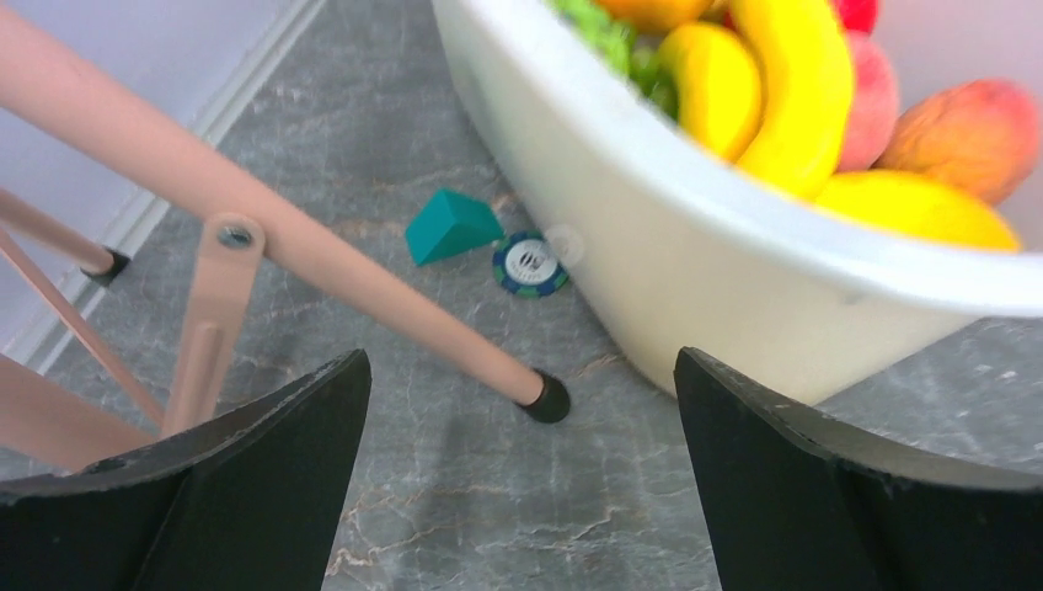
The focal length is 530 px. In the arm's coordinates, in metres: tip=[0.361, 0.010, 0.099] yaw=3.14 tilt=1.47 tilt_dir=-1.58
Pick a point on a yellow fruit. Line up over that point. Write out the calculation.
Yellow fruit: pixel (899, 202)
Spot straight below the gripper: (527, 459)
Error right in the picture ≈ 0.158 m
Error up in the picture ≈ 0.087 m
Picture right, in the arm's axes = (cos(yaw), sin(yaw)) = (cos(3.14), sin(3.14)) = (-1.000, 0.002)
Picture up, in the arm's axes = (-sin(yaw), cos(yaw)) = (-0.002, -1.000)
Move = error right × picture right + error up × picture up = 0.158 × (-1.000, 0.002) + 0.087 × (-0.002, -1.000) = (-0.158, -0.087) m
New position = tip + move = (0.361, 0.010) + (-0.158, -0.087) = (0.203, -0.077) m
Length of the move = √((-0.158)² + (-0.087)²) = 0.180 m
Lined up already (within 0.02 m)? 0.180 ≥ 0.02, so no
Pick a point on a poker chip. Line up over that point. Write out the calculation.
Poker chip: pixel (530, 273)
Spot straight below the gripper: (527, 459)
Error right in the picture ≈ 0.003 m
Error up in the picture ≈ 0.089 m
Picture right, in the arm's axes = (cos(yaw), sin(yaw)) = (cos(3.14), sin(3.14)) = (-1.000, 0.002)
Picture up, in the arm's axes = (-sin(yaw), cos(yaw)) = (-0.002, -1.000)
Move = error right × picture right + error up × picture up = 0.003 × (-1.000, 0.002) + 0.089 × (-0.002, -1.000) = (-0.003, -0.089) m
New position = tip + move = (0.361, 0.010) + (-0.003, -0.089) = (0.358, -0.079) m
Length of the move = √((-0.003)² + (-0.089)²) = 0.089 m
Lined up already (within 0.02 m)? 0.089 ≥ 0.02, so no
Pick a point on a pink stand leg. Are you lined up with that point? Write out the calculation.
Pink stand leg: pixel (59, 430)
Spot straight below the gripper: (527, 459)
Error right in the picture ≈ -0.132 m
Error up in the picture ≈ -0.014 m, ignoring height (the point only appears above the landing spot because of the viewpoint)
Picture right, in the arm's axes = (cos(yaw), sin(yaw)) = (cos(3.14), sin(3.14)) = (-1.000, 0.002)
Picture up, in the arm's axes = (-sin(yaw), cos(yaw)) = (-0.002, -1.000)
Move = error right × picture right + error up × picture up = -0.132 × (-1.000, 0.002) + (-0.014) × (-0.002, -1.000) = (0.132, 0.014) m
New position = tip + move = (0.361, 0.010) + (0.132, 0.014) = (0.493, 0.024) m
Length of the move = √(0.132² + 0.014²) = 0.133 m
Lined up (within 0.02 m)? 0.133 ≥ 0.02, so no
